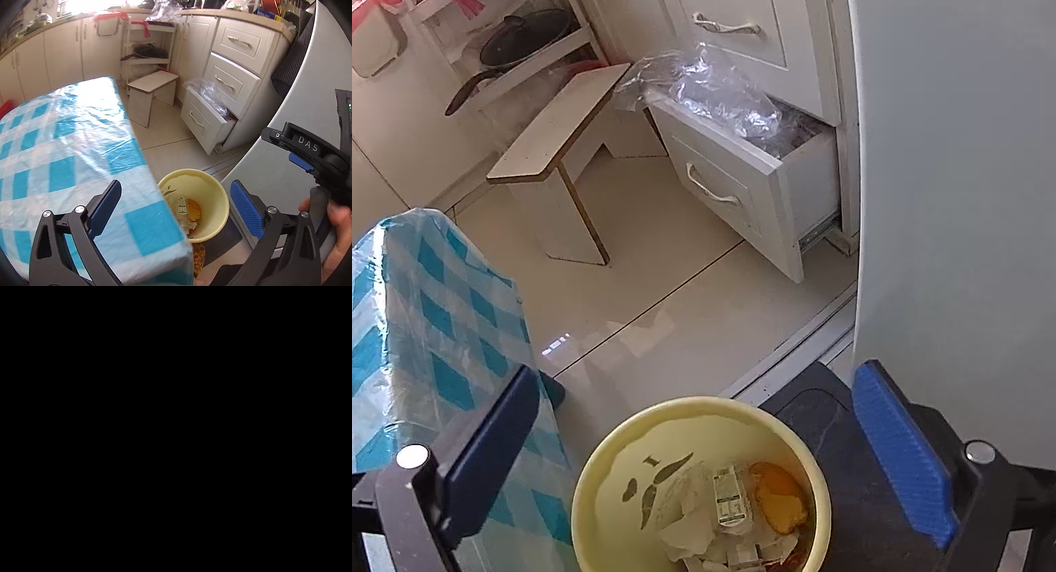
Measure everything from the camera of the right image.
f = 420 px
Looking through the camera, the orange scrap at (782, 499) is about 431mm away.
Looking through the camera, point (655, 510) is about 440mm away.
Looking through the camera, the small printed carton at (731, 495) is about 432mm away.
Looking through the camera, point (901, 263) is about 244mm away.
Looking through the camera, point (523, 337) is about 595mm away.
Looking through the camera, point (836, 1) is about 319mm away.
